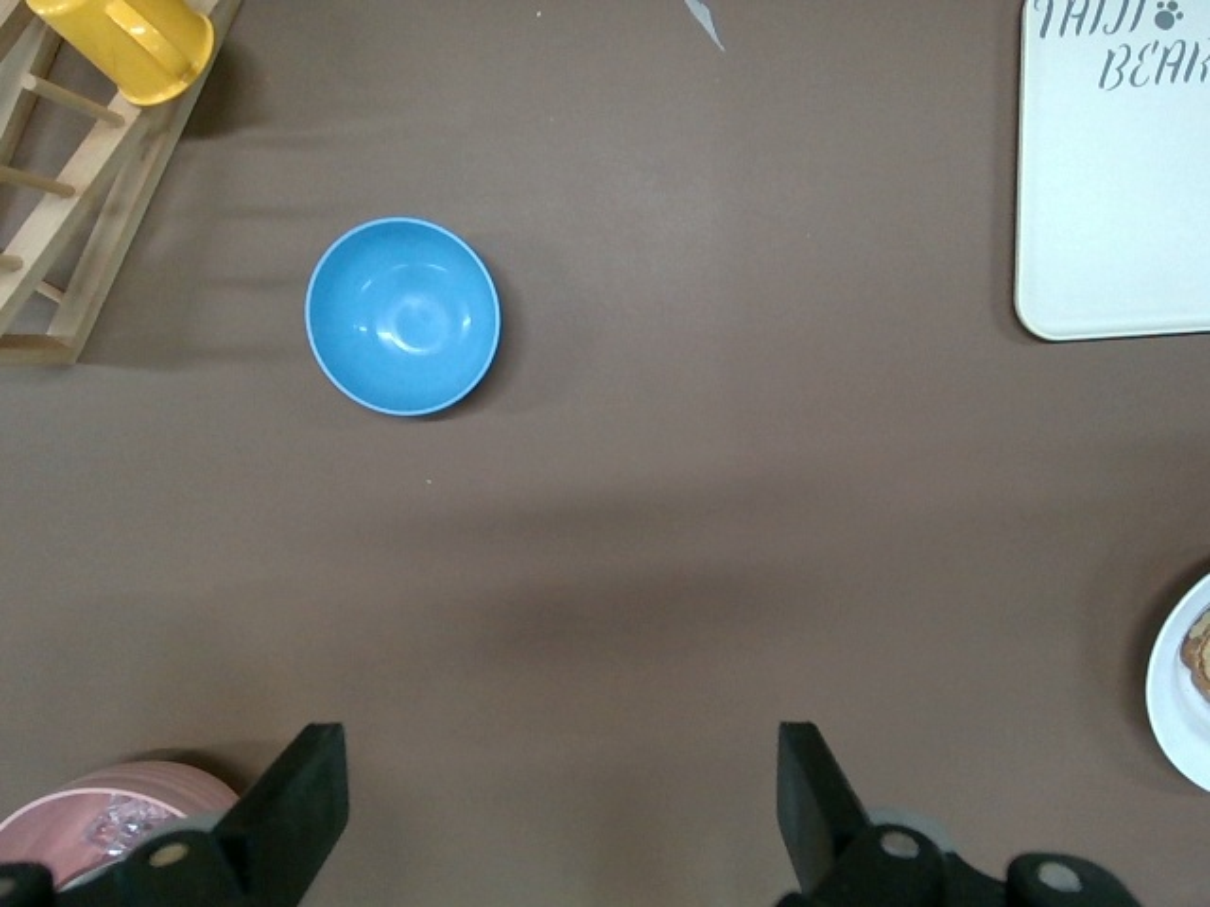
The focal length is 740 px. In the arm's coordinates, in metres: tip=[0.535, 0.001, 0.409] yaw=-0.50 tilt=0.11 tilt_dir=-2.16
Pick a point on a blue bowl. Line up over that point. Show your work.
Blue bowl: pixel (401, 297)
Spot straight below the gripper: (603, 438)
Offset right in the image ≈ -0.147 m
Offset up in the image ≈ 0.110 m
Image right, in the arm's axes = (cos(yaw), sin(yaw)) = (cos(-0.50), sin(-0.50)) = (0.878, -0.479)
Image up, in the arm's axes = (-sin(yaw), cos(yaw)) = (0.479, 0.878)
Move = offset right × image right + offset up × image up = -0.147 × (0.878, -0.479) + 0.110 × (0.479, 0.878) = (-0.076, 0.167) m
New position = tip + move = (0.535, 0.001) + (-0.076, 0.167) = (0.459, 0.168) m
Length of the move = √((-0.076)² + 0.167²) = 0.183 m
Lined up before moving (within 0.02 m)? 0.183 ≥ 0.02, so no
